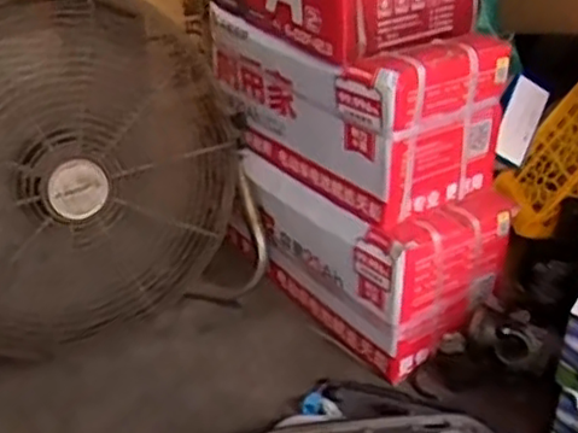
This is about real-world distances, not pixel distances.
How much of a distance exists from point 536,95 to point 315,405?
0.513 meters

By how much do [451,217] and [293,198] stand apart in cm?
22.4

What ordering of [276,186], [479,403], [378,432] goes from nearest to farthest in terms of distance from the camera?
[378,432] → [479,403] → [276,186]

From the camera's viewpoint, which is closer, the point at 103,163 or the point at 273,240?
the point at 103,163

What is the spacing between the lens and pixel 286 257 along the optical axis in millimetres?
1143

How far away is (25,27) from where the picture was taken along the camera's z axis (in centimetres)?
89.2

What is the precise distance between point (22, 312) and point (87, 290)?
0.076m

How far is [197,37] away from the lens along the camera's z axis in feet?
3.968

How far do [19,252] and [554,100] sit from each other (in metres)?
0.849

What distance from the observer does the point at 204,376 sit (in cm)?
101.2

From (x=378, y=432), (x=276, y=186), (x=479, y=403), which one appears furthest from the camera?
(x=276, y=186)

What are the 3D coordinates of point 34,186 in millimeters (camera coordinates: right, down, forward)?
(-286, -34, 884)

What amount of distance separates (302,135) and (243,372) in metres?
0.326

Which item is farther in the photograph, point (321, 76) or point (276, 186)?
point (276, 186)

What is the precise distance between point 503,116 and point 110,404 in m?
0.628

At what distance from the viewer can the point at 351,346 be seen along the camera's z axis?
3.472 ft

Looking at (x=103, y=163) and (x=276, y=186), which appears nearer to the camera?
(x=103, y=163)

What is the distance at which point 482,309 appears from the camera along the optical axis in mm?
1023

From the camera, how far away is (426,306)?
97.7 centimetres

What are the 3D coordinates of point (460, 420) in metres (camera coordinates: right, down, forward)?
(0.198, 0.235, 0.890)

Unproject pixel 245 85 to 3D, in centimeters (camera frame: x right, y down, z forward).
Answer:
(-6.2, -18.9, 111.3)

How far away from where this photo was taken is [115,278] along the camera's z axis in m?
0.958

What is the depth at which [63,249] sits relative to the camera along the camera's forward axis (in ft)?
2.972
